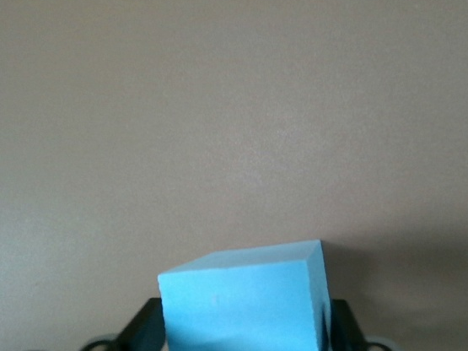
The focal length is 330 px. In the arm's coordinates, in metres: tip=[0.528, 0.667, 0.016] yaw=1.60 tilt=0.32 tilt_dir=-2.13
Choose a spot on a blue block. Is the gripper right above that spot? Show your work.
Blue block: at (244, 307)
Where the gripper would land: (250, 310)
Error right in the picture ~ 0.012 m
Error up in the picture ~ 0.014 m
Picture right, in the arm's axes = (cos(yaw), sin(yaw)) = (cos(1.60), sin(1.60)) = (-0.029, 1.000)
Picture up, in the arm's axes = (-sin(yaw), cos(yaw)) = (-1.000, -0.029)
Move = error right * picture right + error up * picture up = 0.012 * (-0.029, 1.000) + 0.014 * (-1.000, -0.029) = (-0.014, 0.012) m
Goal = tip + move = (0.528, 0.667) + (-0.014, 0.012) = (0.514, 0.679) m
Length of the move = sqrt((-0.014)**2 + 0.012**2) = 0.018 m
Lined up (within 0.02 m)? 0.018 < 0.02, so yes
